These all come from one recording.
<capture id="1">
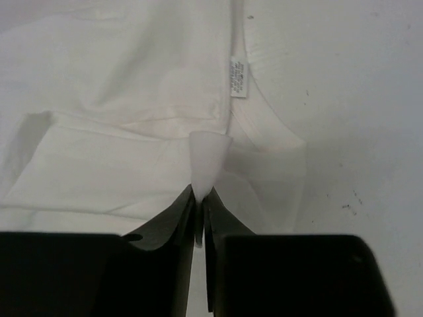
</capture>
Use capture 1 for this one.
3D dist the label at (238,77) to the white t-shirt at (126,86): 91 mm.
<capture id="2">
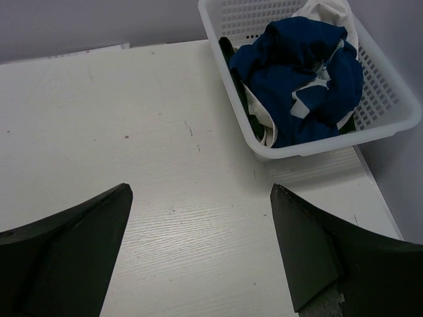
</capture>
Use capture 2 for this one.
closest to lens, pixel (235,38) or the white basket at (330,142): The white basket at (330,142).
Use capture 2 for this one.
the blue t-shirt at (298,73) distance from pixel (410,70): 173 mm.
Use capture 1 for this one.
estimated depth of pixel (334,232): 225 mm.
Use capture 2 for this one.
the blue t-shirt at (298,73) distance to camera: 370 mm.
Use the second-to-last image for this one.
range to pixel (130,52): 206 mm.
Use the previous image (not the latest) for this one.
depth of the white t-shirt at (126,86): 210 mm.
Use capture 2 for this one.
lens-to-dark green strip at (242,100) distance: 368 mm.
